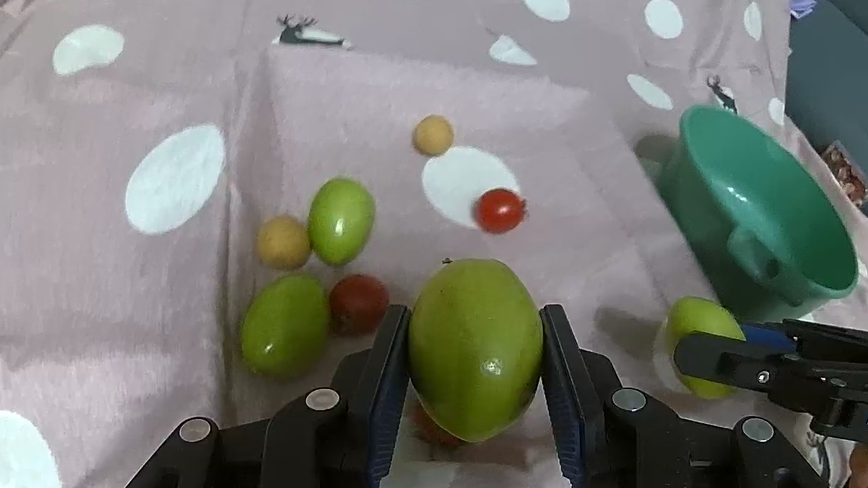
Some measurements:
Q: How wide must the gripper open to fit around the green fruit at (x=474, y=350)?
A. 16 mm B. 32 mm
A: B
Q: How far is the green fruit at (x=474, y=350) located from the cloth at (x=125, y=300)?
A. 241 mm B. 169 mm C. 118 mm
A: B
